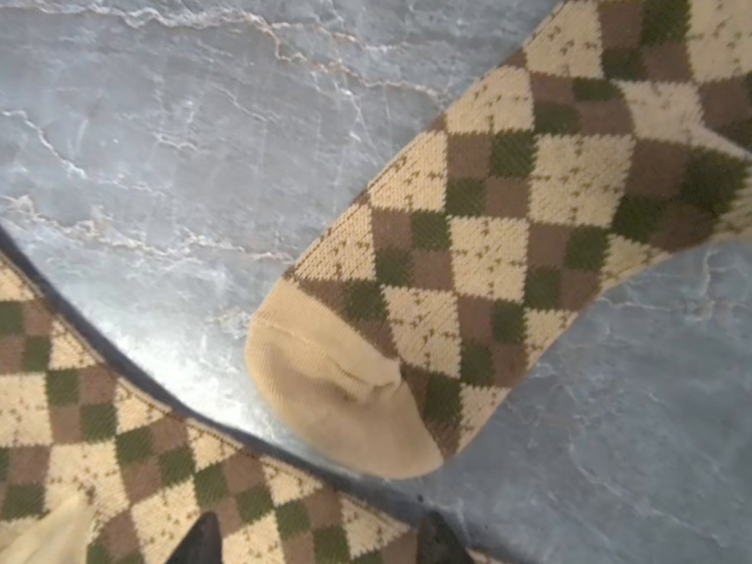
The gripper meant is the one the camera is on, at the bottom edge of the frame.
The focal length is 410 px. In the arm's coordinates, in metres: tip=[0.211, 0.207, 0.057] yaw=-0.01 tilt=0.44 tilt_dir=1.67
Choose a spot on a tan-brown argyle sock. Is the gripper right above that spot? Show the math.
Tan-brown argyle sock: pixel (613, 152)
Spot straight below the gripper: (324, 461)
Offset right in the image ≈ 0.086 m
Offset up in the image ≈ 0.093 m
Image right, in the arm's axes = (cos(yaw), sin(yaw)) = (cos(-0.01), sin(-0.01)) = (1.000, -0.010)
Image up, in the arm's axes = (-sin(yaw), cos(yaw)) = (0.010, 1.000)
Move = offset right * image right + offset up * image up = 0.086 * (1.000, -0.010) + 0.093 * (0.010, 1.000) = (0.087, 0.092) m
New position = tip + move = (0.211, 0.207) + (0.087, 0.092) = (0.298, 0.299) m
Length of the move = sqrt(0.087^2 + 0.092^2) = 0.127 m
Lined up (within 0.02 m)? 0.127 >= 0.02, so no
